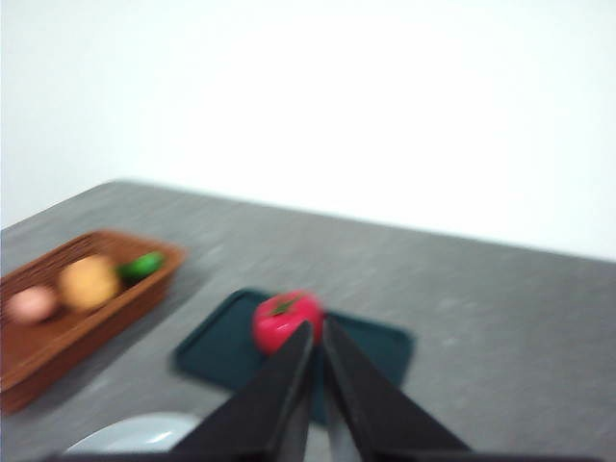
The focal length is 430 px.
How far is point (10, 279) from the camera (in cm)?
58.2
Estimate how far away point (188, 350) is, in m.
0.53
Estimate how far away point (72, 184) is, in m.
1.08
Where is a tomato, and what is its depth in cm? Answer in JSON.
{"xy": [286, 320], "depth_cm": 48.6}
